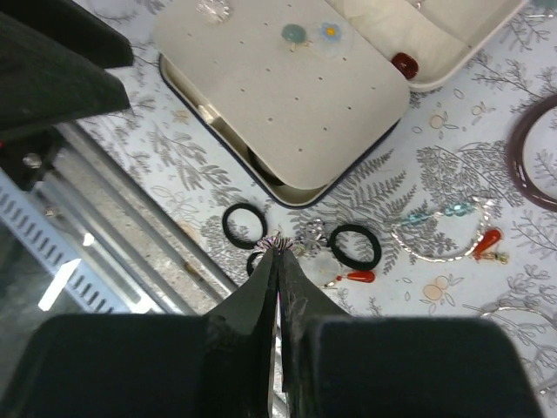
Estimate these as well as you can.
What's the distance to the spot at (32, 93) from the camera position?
Around 4.8 inches
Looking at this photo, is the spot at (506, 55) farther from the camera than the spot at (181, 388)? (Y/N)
Y
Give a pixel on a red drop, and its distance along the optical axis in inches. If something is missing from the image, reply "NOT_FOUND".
(359, 277), 10.0 inches
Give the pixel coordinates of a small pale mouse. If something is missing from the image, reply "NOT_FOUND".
NOT_FOUND
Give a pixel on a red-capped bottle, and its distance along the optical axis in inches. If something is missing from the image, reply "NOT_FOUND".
NOT_FOUND
